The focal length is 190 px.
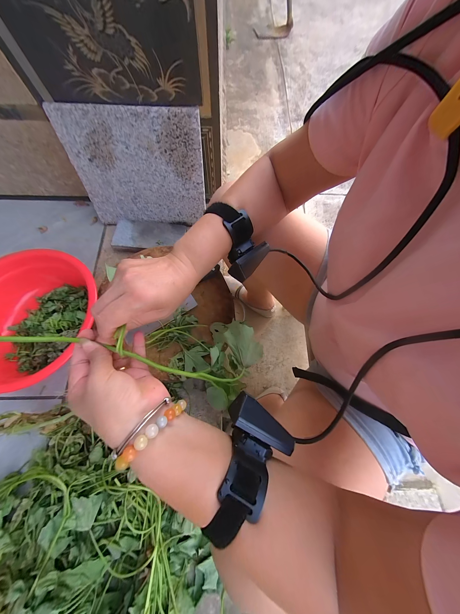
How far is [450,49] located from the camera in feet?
0.379

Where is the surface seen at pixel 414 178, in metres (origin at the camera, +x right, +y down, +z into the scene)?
(0.130, -0.090, 0.136)

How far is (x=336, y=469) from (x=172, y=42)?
69.9 centimetres

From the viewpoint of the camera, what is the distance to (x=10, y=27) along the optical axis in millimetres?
317

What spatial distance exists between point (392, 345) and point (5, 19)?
0.706m

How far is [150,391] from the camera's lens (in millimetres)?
185

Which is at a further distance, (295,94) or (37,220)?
(295,94)

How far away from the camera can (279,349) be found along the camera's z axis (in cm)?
67.2

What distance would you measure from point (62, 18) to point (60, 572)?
0.888 m

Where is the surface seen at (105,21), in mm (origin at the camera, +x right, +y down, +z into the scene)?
(-202, -465, 315)

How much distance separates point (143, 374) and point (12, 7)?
23.28 inches

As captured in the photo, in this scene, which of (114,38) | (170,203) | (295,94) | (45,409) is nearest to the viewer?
(114,38)

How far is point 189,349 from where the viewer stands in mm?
411

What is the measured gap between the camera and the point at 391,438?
0.879 feet

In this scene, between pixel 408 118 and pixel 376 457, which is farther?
pixel 376 457

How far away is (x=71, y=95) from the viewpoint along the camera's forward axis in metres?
0.398

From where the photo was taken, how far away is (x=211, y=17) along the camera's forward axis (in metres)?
0.322

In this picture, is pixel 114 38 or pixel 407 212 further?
pixel 114 38

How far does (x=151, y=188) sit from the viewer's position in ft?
1.709

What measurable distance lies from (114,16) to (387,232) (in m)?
0.536

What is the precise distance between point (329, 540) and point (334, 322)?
0.601 feet

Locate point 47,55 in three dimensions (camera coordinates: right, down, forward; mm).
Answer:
(-324, -446, 343)

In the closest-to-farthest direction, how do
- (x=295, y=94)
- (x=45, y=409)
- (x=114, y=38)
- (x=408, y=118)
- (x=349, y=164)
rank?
(x=408, y=118) < (x=349, y=164) < (x=114, y=38) < (x=45, y=409) < (x=295, y=94)
